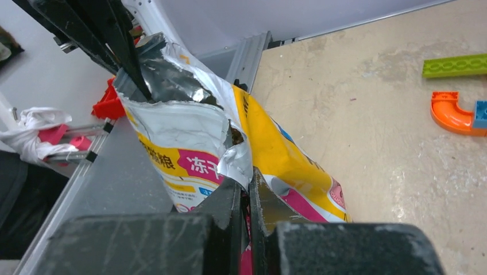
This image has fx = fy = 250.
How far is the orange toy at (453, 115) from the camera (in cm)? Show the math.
Real size ≈ 7.8 cm
Edge pixels: (435, 91), (468, 134)
Size in the image = √((468 − 435)² + (134 − 91)²) = 54 px
Depth = focal length × real size ÷ size in the image = 250 × 7.8 ÷ 54 = 36.1 cm
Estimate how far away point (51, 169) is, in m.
0.933
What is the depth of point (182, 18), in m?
0.716
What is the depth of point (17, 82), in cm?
192.1
